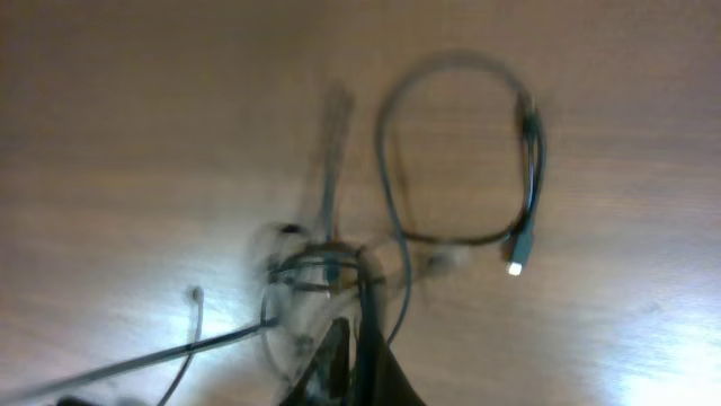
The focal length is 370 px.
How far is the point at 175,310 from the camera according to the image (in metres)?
0.396

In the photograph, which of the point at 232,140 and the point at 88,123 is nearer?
the point at 232,140

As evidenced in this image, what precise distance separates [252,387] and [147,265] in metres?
0.176

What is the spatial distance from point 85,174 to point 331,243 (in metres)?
0.314

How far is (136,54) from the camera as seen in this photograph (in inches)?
14.35

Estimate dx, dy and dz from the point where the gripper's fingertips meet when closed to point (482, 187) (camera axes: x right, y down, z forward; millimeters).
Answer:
(92, -45, 172)

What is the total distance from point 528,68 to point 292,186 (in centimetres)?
20.5

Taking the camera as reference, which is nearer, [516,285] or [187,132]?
[516,285]

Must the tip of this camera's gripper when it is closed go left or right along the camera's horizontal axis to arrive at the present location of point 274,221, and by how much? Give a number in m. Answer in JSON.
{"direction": "left", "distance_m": 0.076}

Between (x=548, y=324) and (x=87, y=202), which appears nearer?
(x=548, y=324)

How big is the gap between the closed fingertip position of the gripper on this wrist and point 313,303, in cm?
24.7

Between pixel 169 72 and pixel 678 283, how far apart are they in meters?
0.445

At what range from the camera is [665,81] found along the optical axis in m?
0.222

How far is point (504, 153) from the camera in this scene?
10.20 inches

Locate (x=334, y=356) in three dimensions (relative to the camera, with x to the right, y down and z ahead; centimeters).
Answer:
(-0.5, 3.1, 7.3)

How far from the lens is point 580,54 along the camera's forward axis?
235 mm

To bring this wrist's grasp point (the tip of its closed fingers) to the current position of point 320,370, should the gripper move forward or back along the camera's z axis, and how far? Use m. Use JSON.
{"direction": "back", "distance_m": 0.028}

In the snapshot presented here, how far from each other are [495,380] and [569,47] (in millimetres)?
247

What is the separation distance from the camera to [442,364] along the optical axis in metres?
0.298

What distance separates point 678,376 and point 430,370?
0.544ft

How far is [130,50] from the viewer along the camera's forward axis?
36.6cm

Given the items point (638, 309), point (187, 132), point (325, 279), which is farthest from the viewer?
point (187, 132)

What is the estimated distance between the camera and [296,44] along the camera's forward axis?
30.3 cm

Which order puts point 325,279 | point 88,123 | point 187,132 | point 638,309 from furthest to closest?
point 88,123 → point 187,132 → point 325,279 → point 638,309

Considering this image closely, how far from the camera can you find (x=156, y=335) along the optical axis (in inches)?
16.27

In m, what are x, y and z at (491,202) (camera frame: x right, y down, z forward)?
(0.098, 0.000, 0.267)

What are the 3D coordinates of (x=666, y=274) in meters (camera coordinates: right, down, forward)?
(0.201, 0.047, 0.235)
